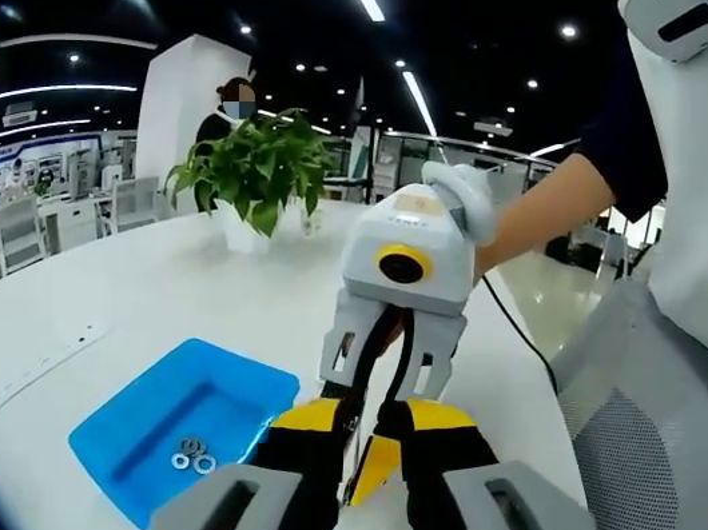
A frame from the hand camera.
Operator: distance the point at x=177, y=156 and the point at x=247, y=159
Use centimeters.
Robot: 276.1 cm
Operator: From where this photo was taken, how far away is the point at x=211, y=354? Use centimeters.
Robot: 22.6 cm
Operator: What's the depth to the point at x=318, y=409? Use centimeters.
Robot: 9.6 cm
